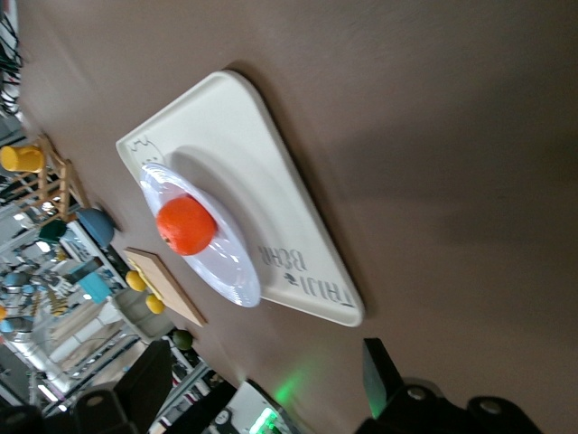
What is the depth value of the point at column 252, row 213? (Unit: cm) Somewhere near 37.7 cm.
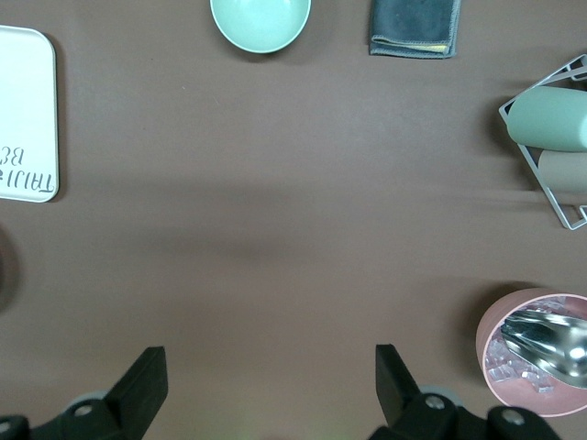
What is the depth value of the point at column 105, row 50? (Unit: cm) Somewhere near 54.0 cm.
